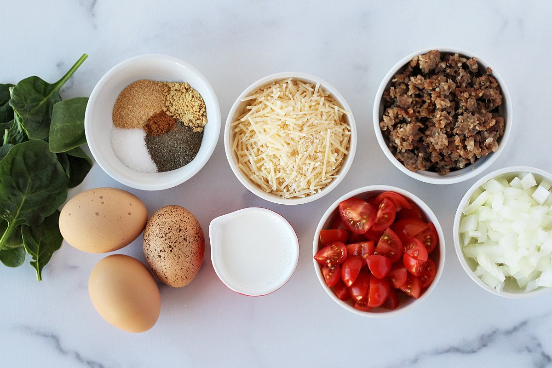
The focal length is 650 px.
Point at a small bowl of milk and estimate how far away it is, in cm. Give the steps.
Pixel: (253, 250)
Edges: (212, 221), (290, 277)
Size in pixels = sqrt((290 - 212)^2 + (277 - 221)^2) = 96 px
Real size: about 6.4 cm
Distance from the camera = focal length * real size / size in pixels = 650 * 6.4 / 96 = 43.3 cm
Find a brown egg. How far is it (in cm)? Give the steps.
Pixel: (102, 219)
Edges: (60, 226), (146, 213)
Size in pixels = sqrt((146 - 60)^2 + (226 - 213)^2) = 87 px
Real size: about 5.6 cm
Distance from the camera = focal length * real size / size in pixels = 650 * 5.6 / 87 = 41.8 cm
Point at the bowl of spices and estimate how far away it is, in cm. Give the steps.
Pixel: (152, 122)
Edges: (104, 170), (200, 73)
Size in pixels = sqrt((200 - 104)^2 + (170 - 73)^2) = 136 px
Real size: about 9.2 cm
Distance from the camera = focal length * real size / size in pixels = 650 * 9.2 / 136 = 44.0 cm
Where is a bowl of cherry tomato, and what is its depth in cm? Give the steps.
Pixel: (378, 250)
Edges: (319, 280), (438, 221)
Size in pixels = sqrt((438 - 319)^2 + (280 - 221)^2) = 133 px
Real size: about 8.4 cm
Distance from the camera = focal length * real size / size in pixels = 650 * 8.4 / 133 = 41.1 cm
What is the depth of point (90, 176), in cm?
45.7
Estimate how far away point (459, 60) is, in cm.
40.9
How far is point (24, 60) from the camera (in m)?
0.462
